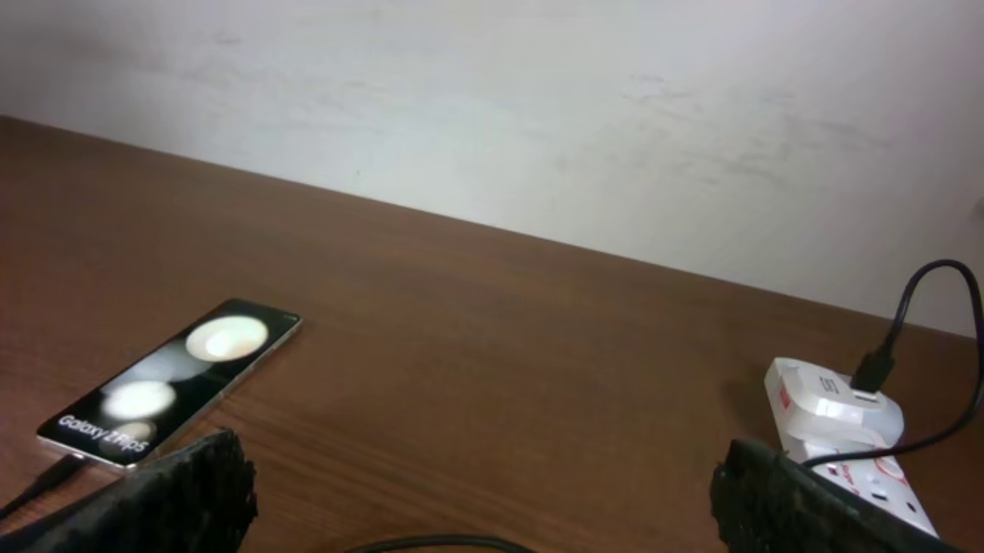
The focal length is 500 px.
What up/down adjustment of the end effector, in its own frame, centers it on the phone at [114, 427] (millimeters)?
down: 133
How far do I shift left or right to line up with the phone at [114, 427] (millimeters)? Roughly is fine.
left: 222
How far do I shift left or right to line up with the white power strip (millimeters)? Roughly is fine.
right: 219
